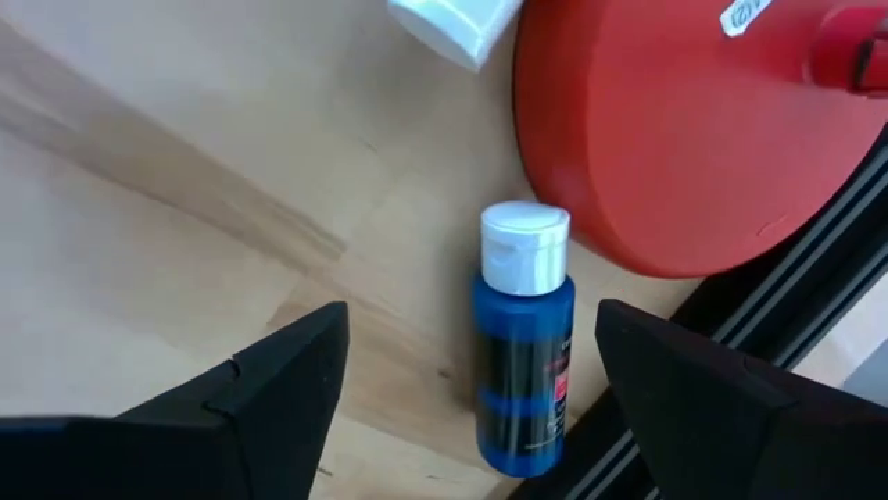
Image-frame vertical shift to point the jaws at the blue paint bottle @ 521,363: down
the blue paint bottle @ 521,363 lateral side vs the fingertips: right
